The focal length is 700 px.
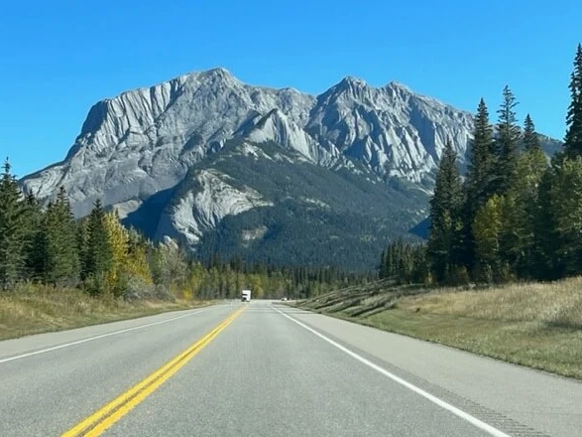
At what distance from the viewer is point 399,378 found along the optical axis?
44.3 ft

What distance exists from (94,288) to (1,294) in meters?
20.0

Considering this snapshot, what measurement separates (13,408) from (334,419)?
4.47 metres

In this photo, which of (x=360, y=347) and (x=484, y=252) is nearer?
(x=360, y=347)

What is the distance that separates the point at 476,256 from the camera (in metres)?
78.3

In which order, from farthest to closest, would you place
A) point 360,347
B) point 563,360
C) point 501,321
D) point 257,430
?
point 501,321
point 360,347
point 563,360
point 257,430

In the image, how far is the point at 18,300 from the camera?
3768cm

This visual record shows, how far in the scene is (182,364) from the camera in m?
16.0

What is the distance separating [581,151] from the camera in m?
68.5

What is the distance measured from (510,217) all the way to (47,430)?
64.3 meters

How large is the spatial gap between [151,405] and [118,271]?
234 ft

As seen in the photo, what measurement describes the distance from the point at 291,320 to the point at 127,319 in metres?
10.9

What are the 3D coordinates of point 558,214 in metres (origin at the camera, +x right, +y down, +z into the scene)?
(22.48, -0.37, 58.84)

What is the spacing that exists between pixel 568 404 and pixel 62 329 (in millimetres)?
25624

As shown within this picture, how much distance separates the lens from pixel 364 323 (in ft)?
136

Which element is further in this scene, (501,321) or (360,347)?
(501,321)

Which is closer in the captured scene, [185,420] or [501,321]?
[185,420]

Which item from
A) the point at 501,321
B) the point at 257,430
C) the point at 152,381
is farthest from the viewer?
the point at 501,321

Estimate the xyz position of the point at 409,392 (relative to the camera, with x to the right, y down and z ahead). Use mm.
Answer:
(1966, 2876, 11543)

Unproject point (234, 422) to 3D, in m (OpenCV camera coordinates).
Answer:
(-0.70, 2.54, 8.67)

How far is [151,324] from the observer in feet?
124

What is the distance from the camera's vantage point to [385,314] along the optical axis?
48.4m

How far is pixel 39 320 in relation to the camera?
34.7 metres
